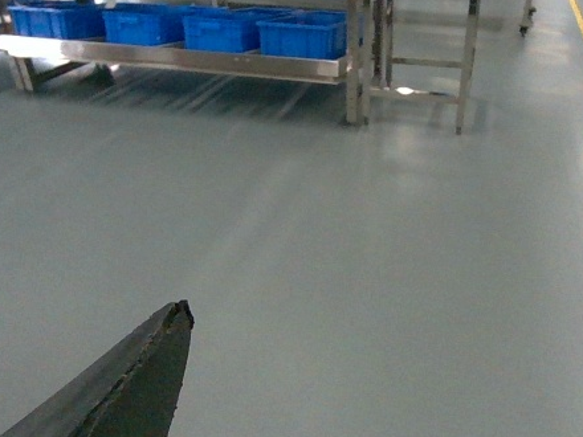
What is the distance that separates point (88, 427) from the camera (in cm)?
7.3

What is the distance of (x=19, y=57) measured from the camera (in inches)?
121.00

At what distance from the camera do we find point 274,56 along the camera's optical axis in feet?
8.05

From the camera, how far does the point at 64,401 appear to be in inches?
3.06

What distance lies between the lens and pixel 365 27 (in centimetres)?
238.7

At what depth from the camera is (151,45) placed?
2697 mm

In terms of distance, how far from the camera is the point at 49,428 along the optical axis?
7.3 cm

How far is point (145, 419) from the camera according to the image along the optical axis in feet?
0.28

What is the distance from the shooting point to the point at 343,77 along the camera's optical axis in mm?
2463

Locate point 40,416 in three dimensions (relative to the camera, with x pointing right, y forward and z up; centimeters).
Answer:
(-3.2, 7.4, -2.6)
